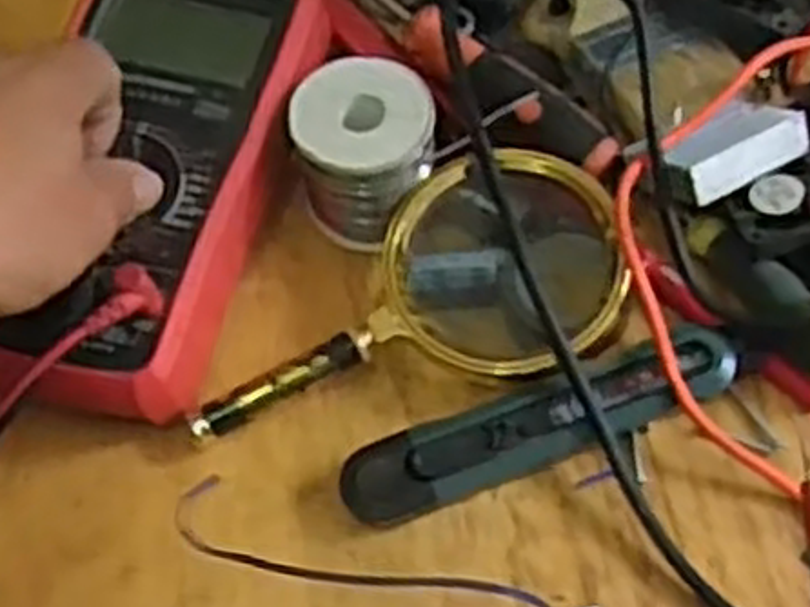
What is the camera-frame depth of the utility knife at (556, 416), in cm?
46.5
